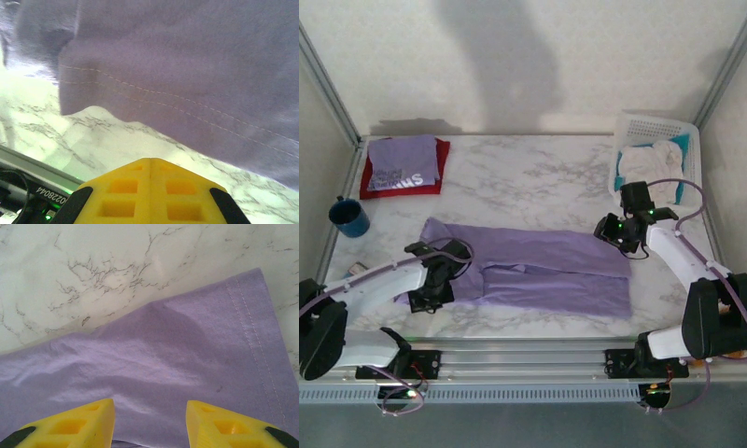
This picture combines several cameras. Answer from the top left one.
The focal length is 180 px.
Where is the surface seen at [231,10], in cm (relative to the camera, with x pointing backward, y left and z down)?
(-7.8, -3.6, -4.4)

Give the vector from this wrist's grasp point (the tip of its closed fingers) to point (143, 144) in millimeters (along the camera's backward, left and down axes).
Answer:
(-26, 4, -7)

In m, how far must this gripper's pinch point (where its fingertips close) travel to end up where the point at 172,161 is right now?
0.030

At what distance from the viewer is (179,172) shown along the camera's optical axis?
75 mm

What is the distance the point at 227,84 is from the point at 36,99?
123mm

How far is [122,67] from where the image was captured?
10.0 centimetres

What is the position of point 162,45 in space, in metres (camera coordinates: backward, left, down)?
(-0.091, -0.007, -0.033)

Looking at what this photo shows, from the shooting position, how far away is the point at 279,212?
11.8 cm

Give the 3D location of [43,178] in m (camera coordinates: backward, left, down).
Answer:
(-0.157, 0.091, 0.059)

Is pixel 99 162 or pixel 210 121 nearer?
pixel 210 121

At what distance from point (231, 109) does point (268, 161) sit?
3.9 cm

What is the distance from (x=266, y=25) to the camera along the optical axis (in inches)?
3.06

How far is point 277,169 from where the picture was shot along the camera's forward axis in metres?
0.105

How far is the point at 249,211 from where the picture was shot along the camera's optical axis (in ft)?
0.404

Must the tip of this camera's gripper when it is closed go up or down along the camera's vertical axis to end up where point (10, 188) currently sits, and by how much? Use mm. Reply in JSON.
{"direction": "down", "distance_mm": 49}

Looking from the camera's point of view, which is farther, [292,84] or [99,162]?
[99,162]

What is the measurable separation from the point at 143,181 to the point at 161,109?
1.87 inches

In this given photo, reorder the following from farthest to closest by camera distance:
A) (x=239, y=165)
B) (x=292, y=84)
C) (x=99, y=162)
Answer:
1. (x=99, y=162)
2. (x=239, y=165)
3. (x=292, y=84)

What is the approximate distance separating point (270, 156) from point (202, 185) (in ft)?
0.202

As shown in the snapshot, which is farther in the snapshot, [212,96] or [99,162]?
[99,162]

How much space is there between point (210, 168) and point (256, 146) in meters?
0.031

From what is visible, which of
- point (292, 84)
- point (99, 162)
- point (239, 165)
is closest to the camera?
point (292, 84)

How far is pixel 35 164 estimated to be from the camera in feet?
0.523

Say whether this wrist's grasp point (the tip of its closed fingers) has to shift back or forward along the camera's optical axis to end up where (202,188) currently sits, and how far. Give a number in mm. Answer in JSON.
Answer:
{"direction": "back", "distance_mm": 31}

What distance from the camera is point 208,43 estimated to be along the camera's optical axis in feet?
0.282

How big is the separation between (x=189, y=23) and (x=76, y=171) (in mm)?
137

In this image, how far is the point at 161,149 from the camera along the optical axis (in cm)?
11.9
